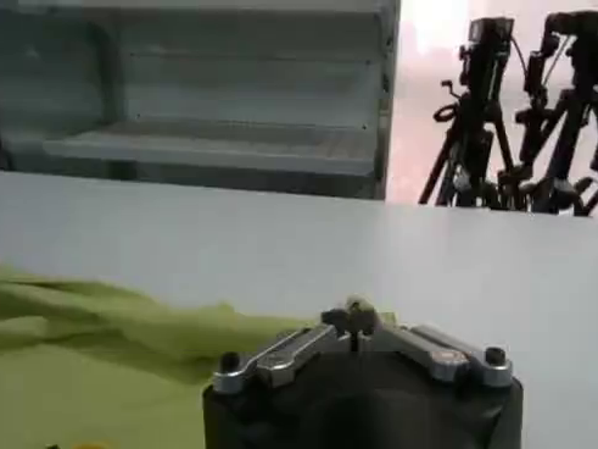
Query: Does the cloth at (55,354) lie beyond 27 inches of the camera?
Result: No
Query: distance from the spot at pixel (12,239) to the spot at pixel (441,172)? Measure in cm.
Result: 111.5 centimetres
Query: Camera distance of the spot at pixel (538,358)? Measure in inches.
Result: 10.4 inches
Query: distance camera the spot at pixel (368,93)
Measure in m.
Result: 1.250 metres
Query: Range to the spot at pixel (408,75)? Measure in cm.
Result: 122.7 centimetres
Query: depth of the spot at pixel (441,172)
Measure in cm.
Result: 125.2 centimetres
